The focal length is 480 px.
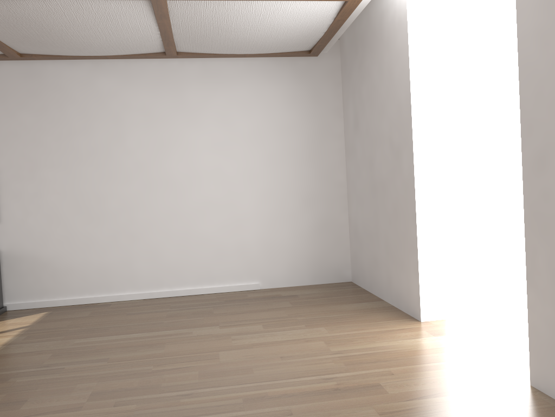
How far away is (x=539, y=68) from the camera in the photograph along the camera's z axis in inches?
84.7

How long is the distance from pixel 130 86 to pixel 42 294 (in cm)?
224

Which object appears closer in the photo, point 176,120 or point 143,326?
point 143,326

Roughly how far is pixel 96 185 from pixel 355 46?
9.47ft

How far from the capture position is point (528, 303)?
232 cm

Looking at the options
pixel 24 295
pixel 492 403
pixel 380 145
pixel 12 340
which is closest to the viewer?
pixel 492 403

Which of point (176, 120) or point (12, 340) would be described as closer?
point (12, 340)

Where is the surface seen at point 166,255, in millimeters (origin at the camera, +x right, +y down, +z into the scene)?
(-1133, 479, 4914)

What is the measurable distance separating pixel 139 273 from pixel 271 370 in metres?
2.56

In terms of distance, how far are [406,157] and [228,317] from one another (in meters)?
1.90

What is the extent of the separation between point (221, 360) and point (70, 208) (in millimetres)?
2671

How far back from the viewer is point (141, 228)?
16.0ft

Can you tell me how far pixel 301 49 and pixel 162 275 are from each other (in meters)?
2.65

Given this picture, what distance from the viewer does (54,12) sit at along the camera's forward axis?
3.37 meters

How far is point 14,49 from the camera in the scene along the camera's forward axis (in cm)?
421

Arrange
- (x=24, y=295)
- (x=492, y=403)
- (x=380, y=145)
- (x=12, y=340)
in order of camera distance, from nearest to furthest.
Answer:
(x=492, y=403)
(x=12, y=340)
(x=380, y=145)
(x=24, y=295)

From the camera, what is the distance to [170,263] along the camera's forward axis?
4.92 meters

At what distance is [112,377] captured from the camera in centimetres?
276

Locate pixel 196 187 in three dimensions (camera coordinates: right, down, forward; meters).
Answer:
(-0.83, -0.21, 4.94)

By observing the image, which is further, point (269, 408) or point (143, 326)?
point (143, 326)

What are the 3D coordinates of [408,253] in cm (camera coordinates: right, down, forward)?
(100, 35, 368)

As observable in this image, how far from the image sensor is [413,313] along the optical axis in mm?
3649

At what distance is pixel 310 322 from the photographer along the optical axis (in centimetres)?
367
